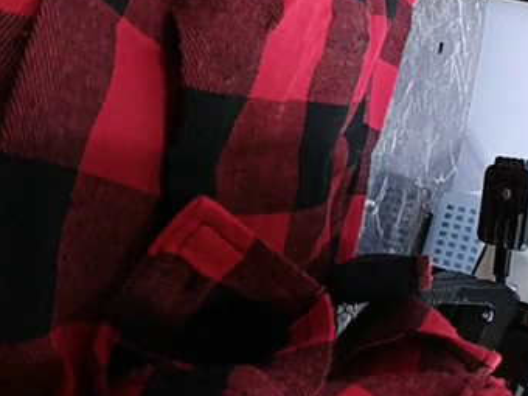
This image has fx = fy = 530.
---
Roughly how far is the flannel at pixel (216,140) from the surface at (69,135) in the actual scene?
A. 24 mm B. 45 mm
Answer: B. 45 mm
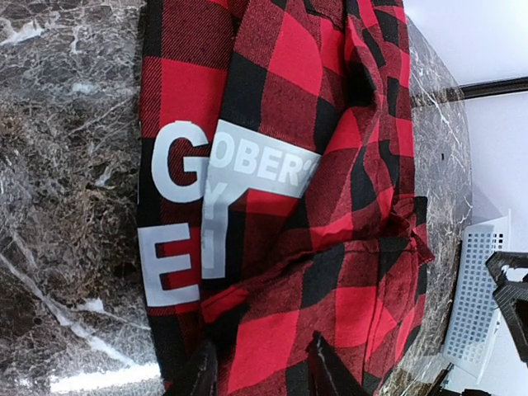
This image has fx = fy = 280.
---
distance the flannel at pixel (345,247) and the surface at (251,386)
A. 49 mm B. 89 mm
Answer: B. 89 mm
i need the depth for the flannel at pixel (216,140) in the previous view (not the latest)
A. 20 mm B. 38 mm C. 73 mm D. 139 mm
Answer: D. 139 mm
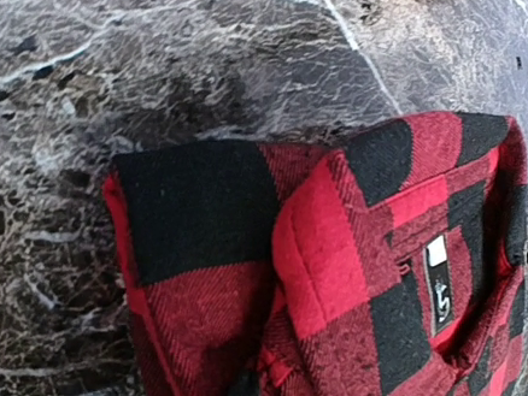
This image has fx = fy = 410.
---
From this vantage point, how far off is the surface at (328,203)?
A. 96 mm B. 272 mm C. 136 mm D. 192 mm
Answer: A. 96 mm
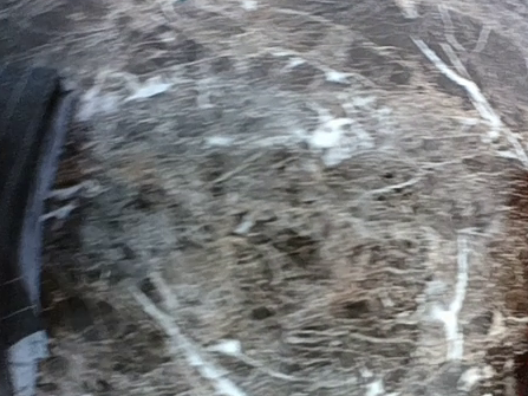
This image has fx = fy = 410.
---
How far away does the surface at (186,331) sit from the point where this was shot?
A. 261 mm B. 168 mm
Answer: B. 168 mm
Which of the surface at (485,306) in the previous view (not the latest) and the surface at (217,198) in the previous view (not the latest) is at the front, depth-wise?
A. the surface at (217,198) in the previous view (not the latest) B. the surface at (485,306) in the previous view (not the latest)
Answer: A. the surface at (217,198) in the previous view (not the latest)
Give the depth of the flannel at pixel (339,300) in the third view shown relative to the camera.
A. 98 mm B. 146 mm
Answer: A. 98 mm
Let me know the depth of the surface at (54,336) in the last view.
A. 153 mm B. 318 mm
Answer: A. 153 mm
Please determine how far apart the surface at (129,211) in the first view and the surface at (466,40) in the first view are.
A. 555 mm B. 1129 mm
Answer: A. 555 mm
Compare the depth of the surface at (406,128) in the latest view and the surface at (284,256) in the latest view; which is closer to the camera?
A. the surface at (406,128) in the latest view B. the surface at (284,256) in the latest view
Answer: B. the surface at (284,256) in the latest view
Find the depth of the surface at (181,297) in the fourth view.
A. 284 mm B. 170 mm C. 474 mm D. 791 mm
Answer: B. 170 mm
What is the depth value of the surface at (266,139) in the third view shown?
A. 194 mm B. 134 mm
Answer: B. 134 mm
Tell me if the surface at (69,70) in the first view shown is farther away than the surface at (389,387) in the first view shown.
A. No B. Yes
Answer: A. No
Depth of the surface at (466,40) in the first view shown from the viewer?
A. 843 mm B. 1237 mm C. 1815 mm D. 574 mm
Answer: D. 574 mm
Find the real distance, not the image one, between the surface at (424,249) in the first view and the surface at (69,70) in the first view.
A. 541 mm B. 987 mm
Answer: A. 541 mm
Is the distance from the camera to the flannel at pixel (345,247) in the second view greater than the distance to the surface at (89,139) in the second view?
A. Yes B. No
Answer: A. Yes
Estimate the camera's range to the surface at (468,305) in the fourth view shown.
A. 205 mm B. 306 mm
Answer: A. 205 mm
